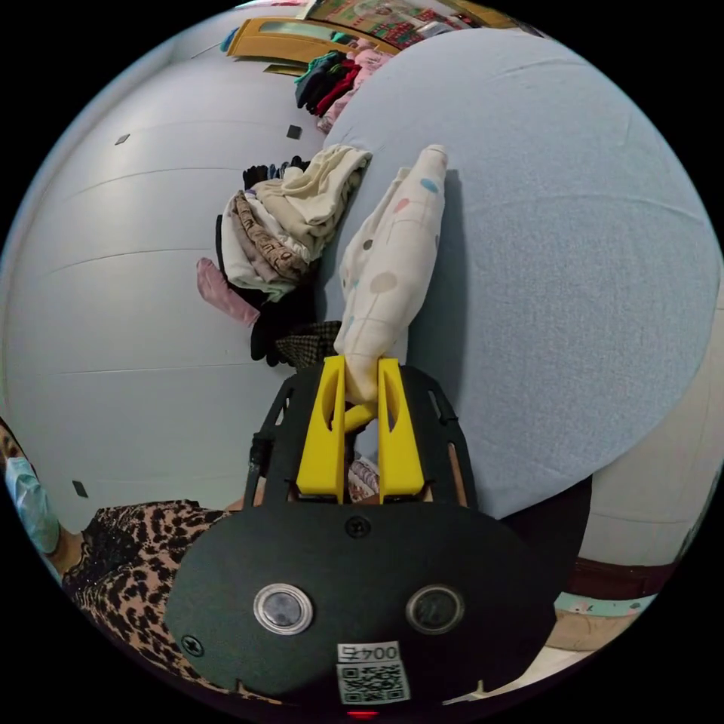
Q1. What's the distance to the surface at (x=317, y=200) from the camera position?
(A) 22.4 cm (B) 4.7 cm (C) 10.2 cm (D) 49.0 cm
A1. (D) 49.0 cm

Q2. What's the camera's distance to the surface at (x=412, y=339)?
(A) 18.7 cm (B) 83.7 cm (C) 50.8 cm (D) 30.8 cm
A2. (D) 30.8 cm

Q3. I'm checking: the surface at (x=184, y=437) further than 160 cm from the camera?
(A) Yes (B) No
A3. (B) No

